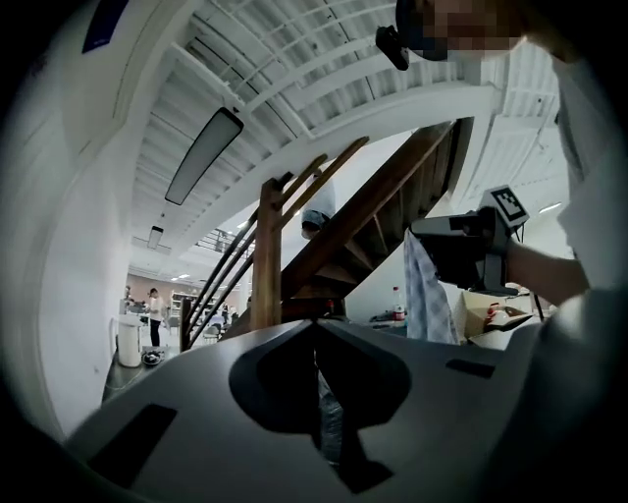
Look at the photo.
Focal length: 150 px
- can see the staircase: yes
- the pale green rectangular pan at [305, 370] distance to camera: pale green rectangular pan not visible
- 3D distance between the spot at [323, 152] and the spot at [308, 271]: 922 millimeters
